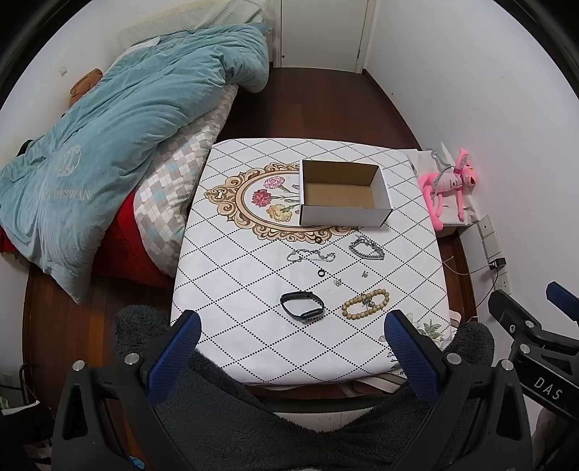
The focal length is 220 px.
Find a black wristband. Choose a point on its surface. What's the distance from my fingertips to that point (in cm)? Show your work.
Where the fingertips would meet: at (291, 303), depth ≈ 13.1 cm
Black wristband: at (298, 295), depth ≈ 38.0 cm
Forward = object depth - fingertip depth = 38.0 - 13.1 = 24.9 cm
Right of the fingertips ≈ 1.3 cm
Down from the fingertips ≈ 5.0 cm
Distance = √(forward² + right² + down²) = √(24.9² + 1.3² + 5.0²) = 25.4 cm
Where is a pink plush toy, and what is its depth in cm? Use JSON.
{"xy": [463, 174], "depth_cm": 71.1}
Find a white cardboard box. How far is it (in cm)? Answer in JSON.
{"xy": [338, 193], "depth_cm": 48.3}
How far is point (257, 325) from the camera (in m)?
0.364
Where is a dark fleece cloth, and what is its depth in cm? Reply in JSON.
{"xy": [218, 424], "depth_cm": 22.8}
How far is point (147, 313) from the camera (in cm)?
31.7
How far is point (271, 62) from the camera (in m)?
1.698
